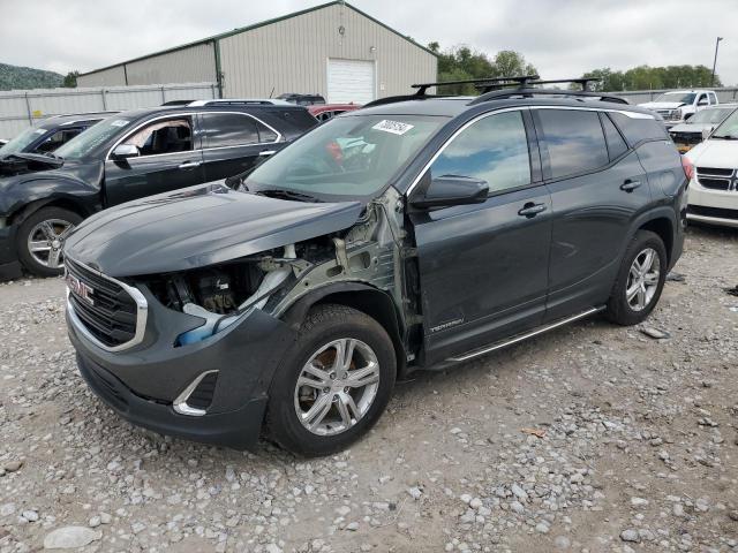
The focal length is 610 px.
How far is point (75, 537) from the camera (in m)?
2.654
